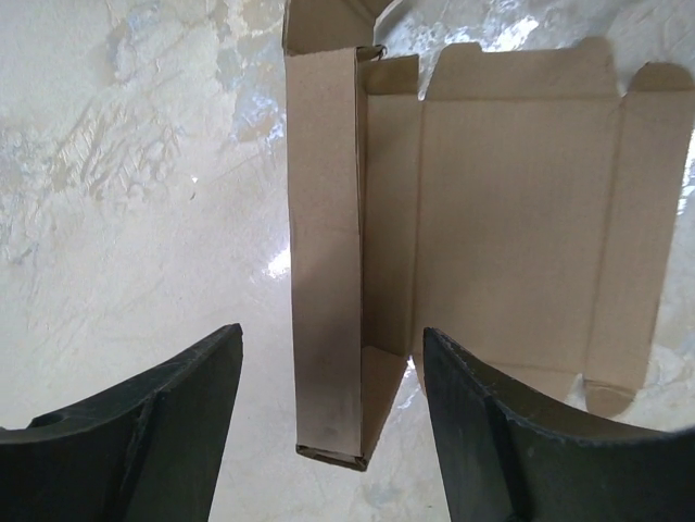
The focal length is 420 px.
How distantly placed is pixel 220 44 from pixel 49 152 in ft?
0.423

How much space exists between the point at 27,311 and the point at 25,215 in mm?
66

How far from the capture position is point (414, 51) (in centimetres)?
18.5

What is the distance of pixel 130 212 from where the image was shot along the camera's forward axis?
0.242 m

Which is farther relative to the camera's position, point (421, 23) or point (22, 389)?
point (22, 389)

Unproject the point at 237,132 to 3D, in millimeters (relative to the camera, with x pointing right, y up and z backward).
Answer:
(-60, 67, -214)

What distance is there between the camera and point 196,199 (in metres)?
0.229

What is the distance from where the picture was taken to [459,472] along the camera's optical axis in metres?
0.098

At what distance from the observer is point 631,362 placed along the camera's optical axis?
0.191 metres

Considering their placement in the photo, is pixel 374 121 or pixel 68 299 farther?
pixel 68 299

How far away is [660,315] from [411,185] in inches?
4.88

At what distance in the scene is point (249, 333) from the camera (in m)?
0.239

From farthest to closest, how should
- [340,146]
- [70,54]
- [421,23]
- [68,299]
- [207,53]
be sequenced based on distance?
[68,299] → [70,54] → [207,53] → [421,23] → [340,146]

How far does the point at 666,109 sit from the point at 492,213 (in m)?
0.077

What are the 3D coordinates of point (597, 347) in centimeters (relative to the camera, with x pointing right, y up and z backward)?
(11.2, -3.8, -19.3)

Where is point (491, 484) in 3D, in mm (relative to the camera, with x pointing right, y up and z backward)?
(25, -40, -76)

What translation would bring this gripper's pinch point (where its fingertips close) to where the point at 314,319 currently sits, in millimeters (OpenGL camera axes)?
(-4, 7, 17)

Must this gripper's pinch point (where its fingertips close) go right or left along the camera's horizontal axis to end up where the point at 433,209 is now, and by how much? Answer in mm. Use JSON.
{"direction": "right", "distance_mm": 45}

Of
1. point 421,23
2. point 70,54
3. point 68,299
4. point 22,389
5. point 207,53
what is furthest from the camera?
point 22,389

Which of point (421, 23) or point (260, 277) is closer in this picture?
point (421, 23)

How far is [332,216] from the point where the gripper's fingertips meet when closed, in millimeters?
47

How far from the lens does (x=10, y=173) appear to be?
259 mm

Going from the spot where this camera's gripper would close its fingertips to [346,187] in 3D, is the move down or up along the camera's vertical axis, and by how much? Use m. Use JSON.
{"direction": "up", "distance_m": 0.046}

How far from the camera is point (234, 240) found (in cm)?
22.9

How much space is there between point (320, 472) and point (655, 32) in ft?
0.872

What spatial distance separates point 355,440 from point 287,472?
14.0 cm

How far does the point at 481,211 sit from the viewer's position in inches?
7.59
